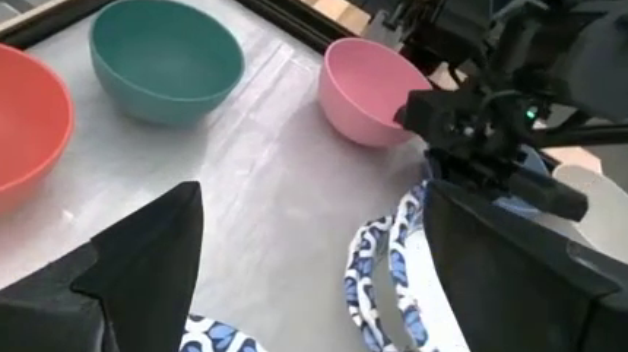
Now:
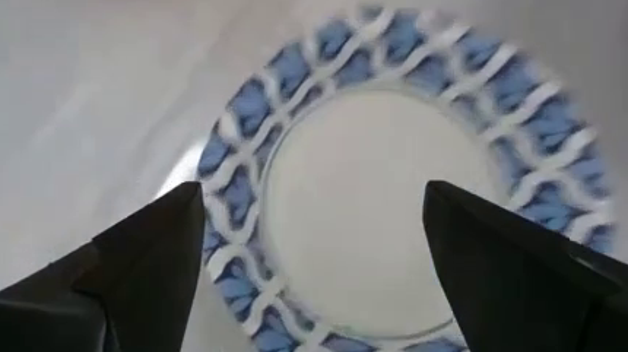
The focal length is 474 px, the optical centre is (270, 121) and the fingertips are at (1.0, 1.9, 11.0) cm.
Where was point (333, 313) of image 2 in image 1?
out of view
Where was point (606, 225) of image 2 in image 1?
out of view
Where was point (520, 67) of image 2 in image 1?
[250, 349]
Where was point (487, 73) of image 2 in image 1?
out of view
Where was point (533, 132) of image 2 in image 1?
out of view
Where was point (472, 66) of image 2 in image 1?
[220, 349]
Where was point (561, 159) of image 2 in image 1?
out of view
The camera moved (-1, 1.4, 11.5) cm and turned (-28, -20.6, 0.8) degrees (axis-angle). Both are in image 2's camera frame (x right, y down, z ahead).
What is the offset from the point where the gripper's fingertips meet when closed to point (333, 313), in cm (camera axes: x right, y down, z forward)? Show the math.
Same point in image 1: out of view, so can't triangulate
Estimated depth ~ 22.8 cm
Right of the camera = (x - centre x) * depth / focal length = (333 - 270) * 22.8 / 474 = 3.0 cm
Down from the camera = (y - centre y) * depth / focal length = (313 - 121) * 22.8 / 474 = 9.2 cm
From the fingertips = (right, down, depth) - fingertips = (3.0, 9.2, 22.8) - (1.0, 1.9, 11.0) = (2.0, 7.3, 11.8) cm
Would the fingertips close on that exact spot? no
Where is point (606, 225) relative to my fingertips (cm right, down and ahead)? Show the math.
Same point in image 1: out of view, so can't triangulate
Estimated depth ~ 22.0 cm
Right of the camera ~ 15.8 cm
Down from the camera ~ 4.9 cm
From the fingertips = (right, down, depth) - fingertips = (15.8, 4.9, 22.0) - (1.0, 1.9, 11.0) = (14.8, 3.0, 11.0) cm
Would the fingertips close on that exact spot? no
